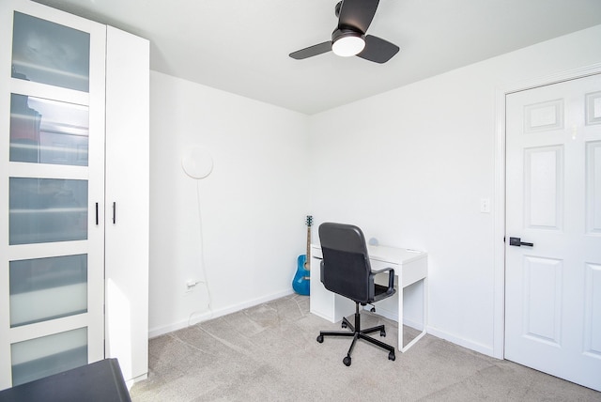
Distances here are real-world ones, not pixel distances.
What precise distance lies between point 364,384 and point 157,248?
6.63 ft

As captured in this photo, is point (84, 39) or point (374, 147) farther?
point (374, 147)

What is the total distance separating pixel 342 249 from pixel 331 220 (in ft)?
4.39

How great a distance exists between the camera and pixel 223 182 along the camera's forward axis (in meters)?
2.96

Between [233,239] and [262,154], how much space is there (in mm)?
1040

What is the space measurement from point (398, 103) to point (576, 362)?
95.4 inches

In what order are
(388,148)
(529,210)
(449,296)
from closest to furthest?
(529,210) → (449,296) → (388,148)

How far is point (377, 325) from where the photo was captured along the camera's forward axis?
8.95 ft

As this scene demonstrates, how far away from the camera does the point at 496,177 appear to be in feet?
7.18

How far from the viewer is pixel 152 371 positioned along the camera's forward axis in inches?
78.9

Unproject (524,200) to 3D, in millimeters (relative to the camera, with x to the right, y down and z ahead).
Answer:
(1682, -4, 2096)

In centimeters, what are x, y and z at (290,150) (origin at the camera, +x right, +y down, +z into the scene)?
(-13, -65, 361)

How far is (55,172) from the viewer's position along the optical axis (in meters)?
1.60

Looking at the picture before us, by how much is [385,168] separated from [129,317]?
255 cm

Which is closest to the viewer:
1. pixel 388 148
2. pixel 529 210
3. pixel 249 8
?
pixel 249 8

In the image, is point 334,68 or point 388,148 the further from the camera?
point 388,148

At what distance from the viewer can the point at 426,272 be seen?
2.59 meters

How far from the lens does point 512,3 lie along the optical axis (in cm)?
158

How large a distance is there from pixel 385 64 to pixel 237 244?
226 centimetres

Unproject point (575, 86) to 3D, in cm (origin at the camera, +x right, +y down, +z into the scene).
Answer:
(185, -77, 188)

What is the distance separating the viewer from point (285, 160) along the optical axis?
356 cm

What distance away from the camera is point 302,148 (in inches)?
148

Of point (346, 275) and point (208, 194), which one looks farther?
point (208, 194)
